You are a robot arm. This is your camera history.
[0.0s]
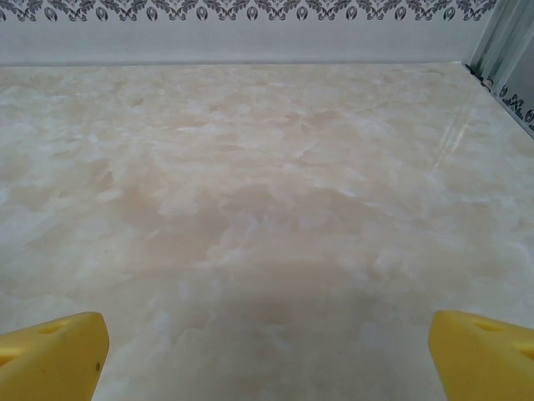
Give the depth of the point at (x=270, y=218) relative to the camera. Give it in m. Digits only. 0.229
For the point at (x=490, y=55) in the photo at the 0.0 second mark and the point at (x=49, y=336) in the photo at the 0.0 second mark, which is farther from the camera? point at (x=490, y=55) in the photo at the 0.0 second mark
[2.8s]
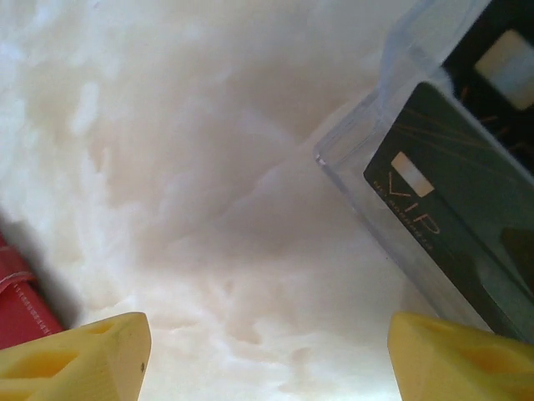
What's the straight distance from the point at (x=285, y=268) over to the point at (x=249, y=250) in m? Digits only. 0.015
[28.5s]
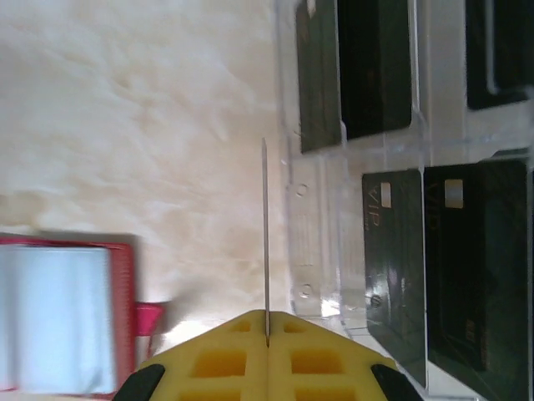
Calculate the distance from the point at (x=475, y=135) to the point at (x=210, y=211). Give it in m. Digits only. 0.144
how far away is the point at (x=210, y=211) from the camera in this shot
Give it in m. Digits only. 0.206
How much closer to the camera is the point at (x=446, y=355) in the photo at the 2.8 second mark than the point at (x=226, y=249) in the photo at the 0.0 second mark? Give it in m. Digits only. 0.145
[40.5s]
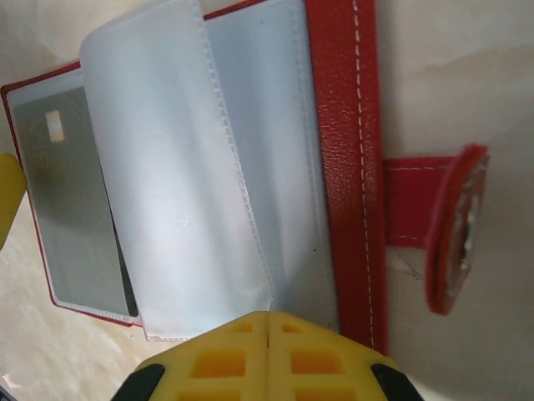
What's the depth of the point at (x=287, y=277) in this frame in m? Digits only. 0.092
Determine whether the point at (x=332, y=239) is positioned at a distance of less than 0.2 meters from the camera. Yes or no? yes
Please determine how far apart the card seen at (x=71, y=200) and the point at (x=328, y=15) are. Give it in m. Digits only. 0.115
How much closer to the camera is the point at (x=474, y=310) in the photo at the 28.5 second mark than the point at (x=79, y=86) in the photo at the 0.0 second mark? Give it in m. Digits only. 0.232
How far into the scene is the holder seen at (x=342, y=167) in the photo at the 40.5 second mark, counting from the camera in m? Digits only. 0.079
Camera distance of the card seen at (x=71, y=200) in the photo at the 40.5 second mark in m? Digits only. 0.129
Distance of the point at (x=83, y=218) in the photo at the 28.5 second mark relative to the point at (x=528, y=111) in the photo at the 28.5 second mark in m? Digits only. 0.238
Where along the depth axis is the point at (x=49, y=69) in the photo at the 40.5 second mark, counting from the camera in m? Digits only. 0.133
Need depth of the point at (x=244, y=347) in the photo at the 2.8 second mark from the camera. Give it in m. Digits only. 0.123
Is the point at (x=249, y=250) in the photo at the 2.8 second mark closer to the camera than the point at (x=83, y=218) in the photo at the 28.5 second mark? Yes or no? yes
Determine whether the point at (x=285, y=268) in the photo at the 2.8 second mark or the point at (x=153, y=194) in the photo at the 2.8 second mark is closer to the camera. point at (x=285, y=268) in the photo at the 2.8 second mark
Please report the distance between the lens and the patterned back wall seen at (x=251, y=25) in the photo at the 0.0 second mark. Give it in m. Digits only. 0.395
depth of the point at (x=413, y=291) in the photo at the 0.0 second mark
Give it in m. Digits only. 0.193
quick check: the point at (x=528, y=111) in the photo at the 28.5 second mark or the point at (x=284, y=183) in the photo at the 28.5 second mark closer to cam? point at (x=528, y=111) in the photo at the 28.5 second mark
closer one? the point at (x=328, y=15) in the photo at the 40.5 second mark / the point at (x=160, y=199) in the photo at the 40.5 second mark point at (x=328, y=15) in the photo at the 40.5 second mark
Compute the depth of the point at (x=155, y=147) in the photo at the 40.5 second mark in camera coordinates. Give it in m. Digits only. 0.095
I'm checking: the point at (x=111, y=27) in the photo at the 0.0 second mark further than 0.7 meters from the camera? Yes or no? no
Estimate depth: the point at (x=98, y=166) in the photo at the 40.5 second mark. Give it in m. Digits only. 0.116
